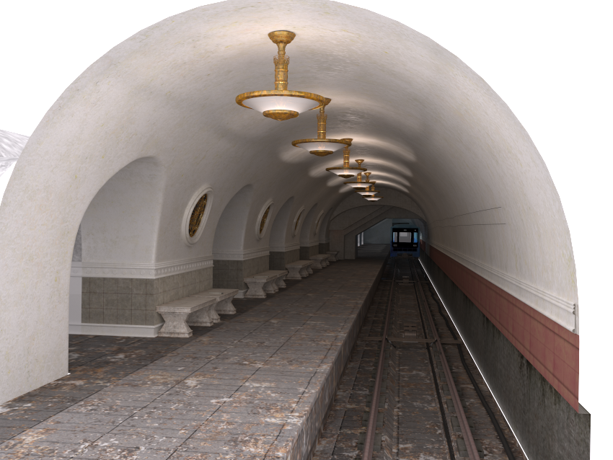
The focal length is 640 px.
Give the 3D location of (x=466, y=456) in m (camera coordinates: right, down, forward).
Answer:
(2.02, 2.86, 8.11)

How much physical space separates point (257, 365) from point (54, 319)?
265 cm

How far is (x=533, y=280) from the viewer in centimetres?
741

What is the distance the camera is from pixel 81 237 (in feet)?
35.5

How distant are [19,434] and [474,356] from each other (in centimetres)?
1063

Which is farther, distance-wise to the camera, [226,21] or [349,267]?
[349,267]

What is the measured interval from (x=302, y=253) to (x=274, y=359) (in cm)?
1951

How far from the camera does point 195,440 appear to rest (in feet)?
18.3

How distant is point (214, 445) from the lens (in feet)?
17.9

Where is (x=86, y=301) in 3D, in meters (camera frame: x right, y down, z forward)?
(-3.73, 1.21, 10.82)

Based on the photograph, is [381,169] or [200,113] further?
[381,169]

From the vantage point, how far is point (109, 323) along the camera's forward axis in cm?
1076

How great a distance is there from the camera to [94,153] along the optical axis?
7612mm

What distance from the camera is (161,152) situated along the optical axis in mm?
9330

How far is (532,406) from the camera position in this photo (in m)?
7.92

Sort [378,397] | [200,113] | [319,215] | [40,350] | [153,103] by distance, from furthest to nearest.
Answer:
[319,215] → [378,397] → [200,113] → [153,103] → [40,350]

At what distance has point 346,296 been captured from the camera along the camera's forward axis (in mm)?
17171

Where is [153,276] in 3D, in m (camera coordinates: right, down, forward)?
(-2.55, 0.77, 10.64)

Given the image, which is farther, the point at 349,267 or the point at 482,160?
the point at 349,267

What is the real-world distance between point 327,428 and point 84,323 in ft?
14.9

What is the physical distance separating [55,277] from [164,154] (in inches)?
105

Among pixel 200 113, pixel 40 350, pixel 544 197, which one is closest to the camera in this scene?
pixel 544 197

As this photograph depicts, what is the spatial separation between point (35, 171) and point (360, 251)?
41.7 meters
